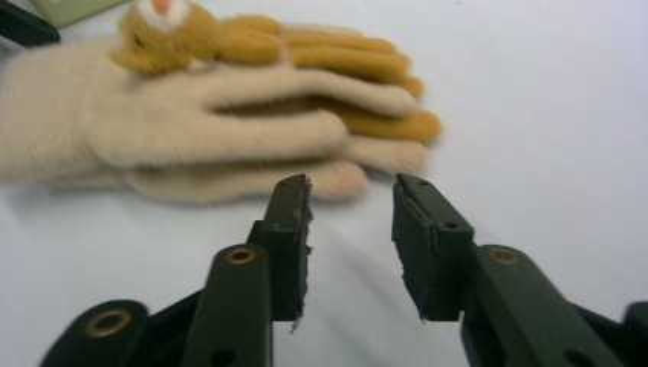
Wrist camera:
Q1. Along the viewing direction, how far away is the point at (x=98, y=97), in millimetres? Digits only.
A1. 146

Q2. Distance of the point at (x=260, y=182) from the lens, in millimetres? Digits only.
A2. 149

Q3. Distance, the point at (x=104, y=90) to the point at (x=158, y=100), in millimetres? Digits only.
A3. 29

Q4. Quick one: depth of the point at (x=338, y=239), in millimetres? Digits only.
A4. 143

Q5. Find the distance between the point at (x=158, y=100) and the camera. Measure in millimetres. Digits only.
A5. 141

